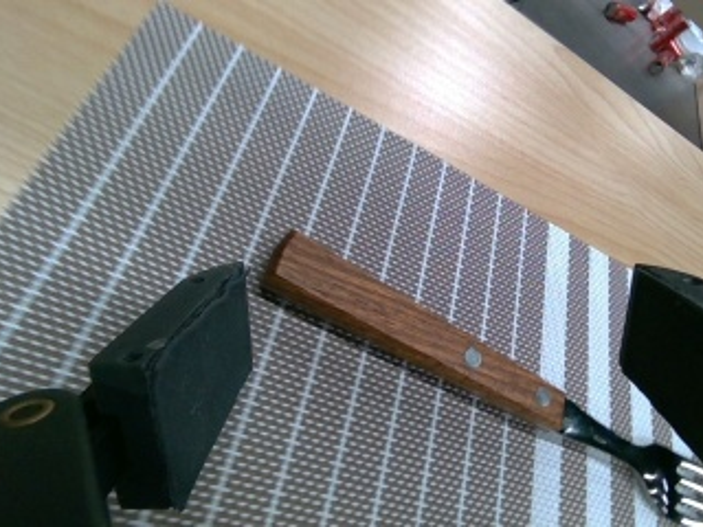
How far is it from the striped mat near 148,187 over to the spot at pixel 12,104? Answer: It's about 3.5 centimetres.
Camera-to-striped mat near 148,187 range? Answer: About 12.5 centimetres.
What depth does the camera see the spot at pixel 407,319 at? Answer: It's roughly 12.9 centimetres from the lens.
